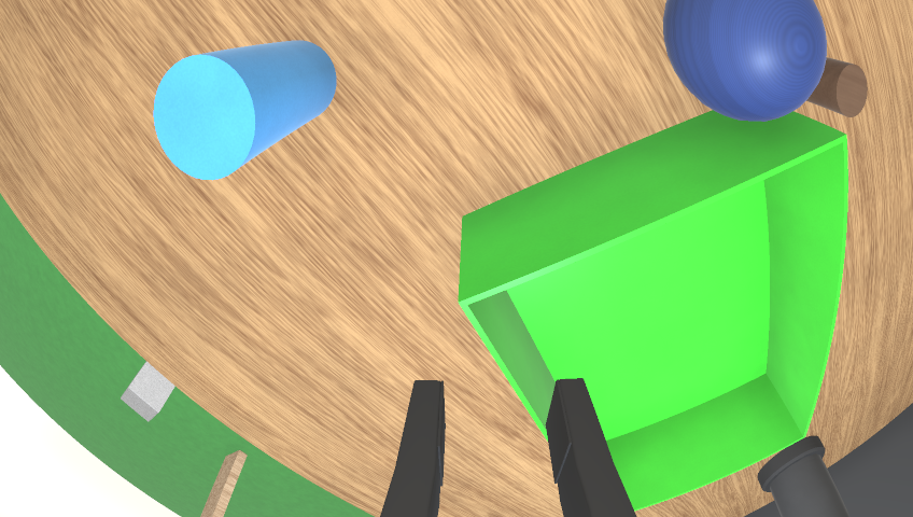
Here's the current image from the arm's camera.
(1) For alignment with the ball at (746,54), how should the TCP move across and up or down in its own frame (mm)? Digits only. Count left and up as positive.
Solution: (-78, 99)
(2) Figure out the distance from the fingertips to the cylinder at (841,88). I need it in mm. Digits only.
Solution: 200
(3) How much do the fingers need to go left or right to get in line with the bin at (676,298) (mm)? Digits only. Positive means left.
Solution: -112
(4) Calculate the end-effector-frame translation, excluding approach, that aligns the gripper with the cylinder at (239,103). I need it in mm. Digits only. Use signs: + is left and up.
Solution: (71, 80)
